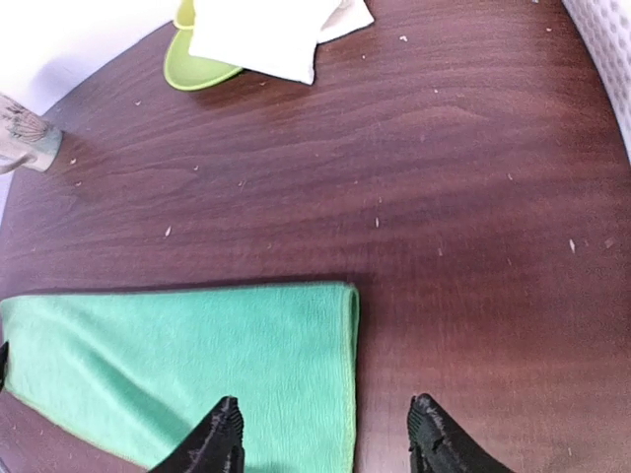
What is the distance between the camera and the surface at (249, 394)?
Roughly 179 millimeters from the viewpoint.
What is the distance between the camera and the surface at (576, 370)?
Roughly 121 millimeters from the viewpoint.
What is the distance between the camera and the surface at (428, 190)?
Roughly 173 millimeters from the viewpoint.
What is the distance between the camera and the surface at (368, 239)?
Roughly 180 millimeters from the viewpoint.
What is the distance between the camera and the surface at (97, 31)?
Roughly 336 millimeters from the viewpoint.
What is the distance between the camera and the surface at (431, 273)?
Roughly 162 millimeters from the viewpoint.
